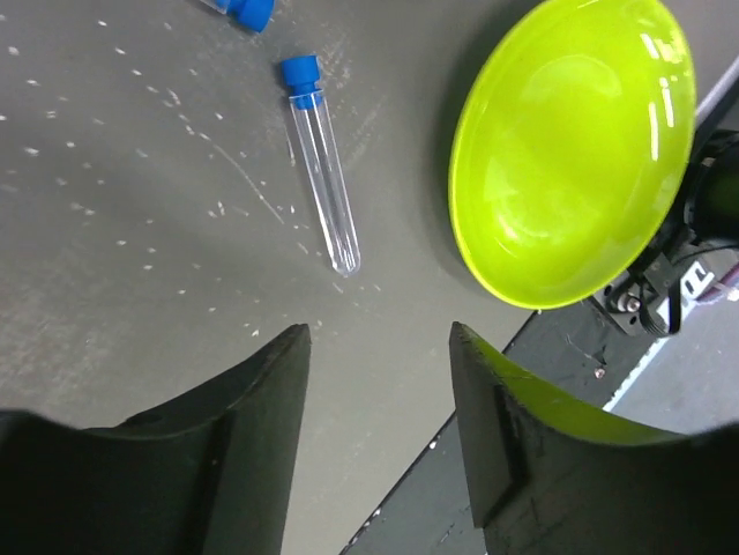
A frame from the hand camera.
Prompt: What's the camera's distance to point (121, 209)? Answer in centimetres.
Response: Point (121, 209) sits 15.9 centimetres from the camera.

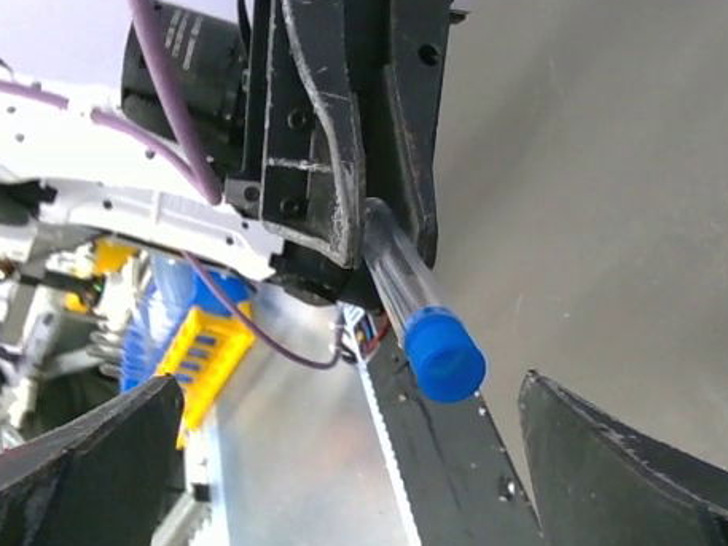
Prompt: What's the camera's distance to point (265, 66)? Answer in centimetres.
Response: Point (265, 66) sits 23.0 centimetres from the camera.

